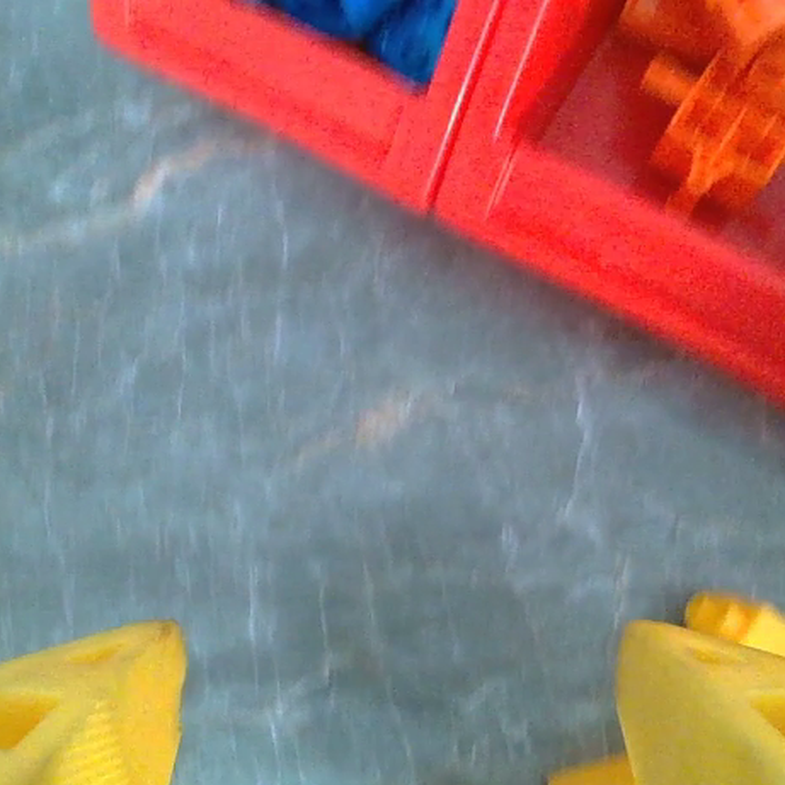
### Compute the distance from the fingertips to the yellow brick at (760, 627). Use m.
0.110

